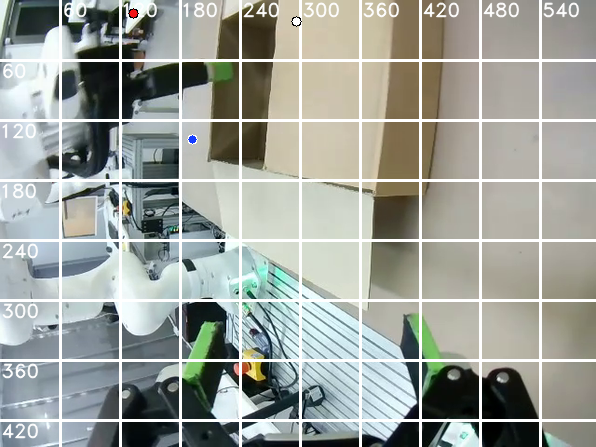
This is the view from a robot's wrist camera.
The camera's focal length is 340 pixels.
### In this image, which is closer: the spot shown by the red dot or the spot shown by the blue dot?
spot shown by the blue dot

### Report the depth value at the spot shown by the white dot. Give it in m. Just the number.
0.296

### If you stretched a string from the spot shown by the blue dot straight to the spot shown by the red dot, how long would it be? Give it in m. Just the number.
1.320

